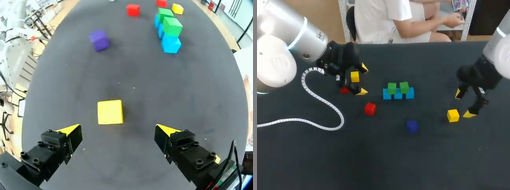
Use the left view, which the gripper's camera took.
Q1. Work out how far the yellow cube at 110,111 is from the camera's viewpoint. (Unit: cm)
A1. It's 12.7 cm away.

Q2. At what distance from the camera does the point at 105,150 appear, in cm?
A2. It's roughly 14.1 cm from the lens.

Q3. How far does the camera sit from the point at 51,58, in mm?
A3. Approximately 198 mm.

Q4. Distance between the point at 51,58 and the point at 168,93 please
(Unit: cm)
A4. I'd say 28.3 cm.

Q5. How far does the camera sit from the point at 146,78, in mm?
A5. Somewhere near 173 mm.

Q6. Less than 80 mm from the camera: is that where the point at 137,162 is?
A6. No

